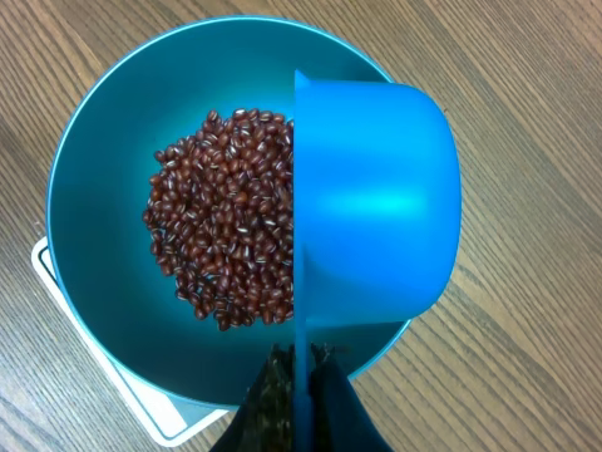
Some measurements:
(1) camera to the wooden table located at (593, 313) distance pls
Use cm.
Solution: It's 28cm away.
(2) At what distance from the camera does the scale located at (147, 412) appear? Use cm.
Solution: Maybe 25cm.
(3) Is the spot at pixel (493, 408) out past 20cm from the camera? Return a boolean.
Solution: true
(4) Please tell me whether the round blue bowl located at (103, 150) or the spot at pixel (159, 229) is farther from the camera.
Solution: the spot at pixel (159, 229)
